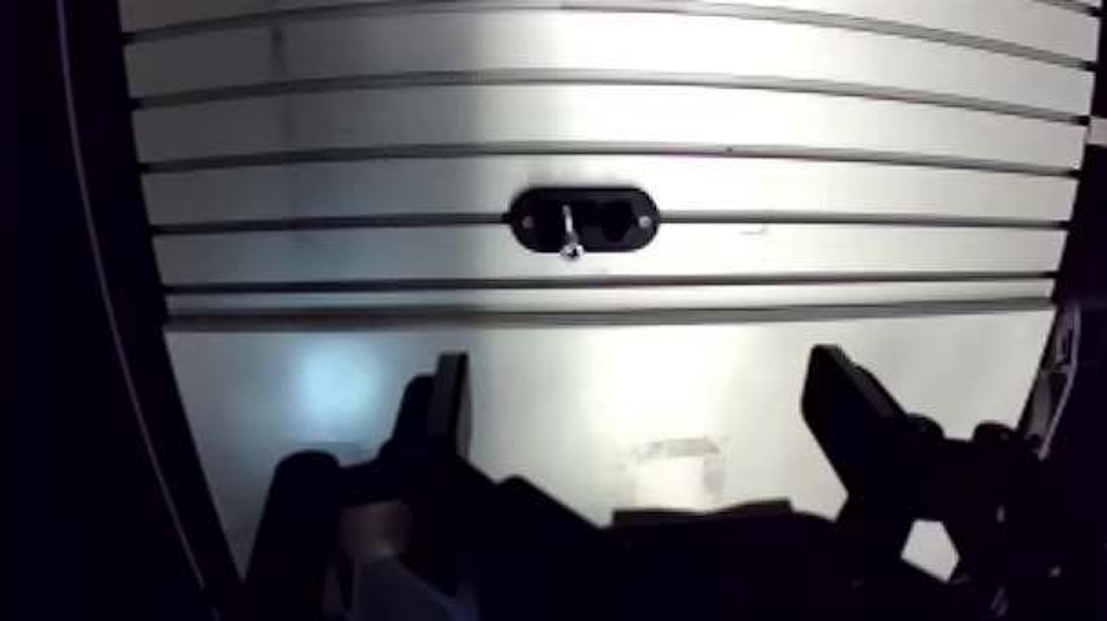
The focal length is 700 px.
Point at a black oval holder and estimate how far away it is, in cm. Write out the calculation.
Pixel: (584, 220)
Edges: (504, 221), (660, 221)
Apparent size = 660 − 504 = 156 px
Actual size ≈ 10.9 cm
Depth = focal length × actual size ÷ apparent size = 700 × 10.9 ÷ 156 = 48.9 cm
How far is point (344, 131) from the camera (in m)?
0.462
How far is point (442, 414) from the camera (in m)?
0.136
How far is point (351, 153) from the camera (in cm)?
47.3
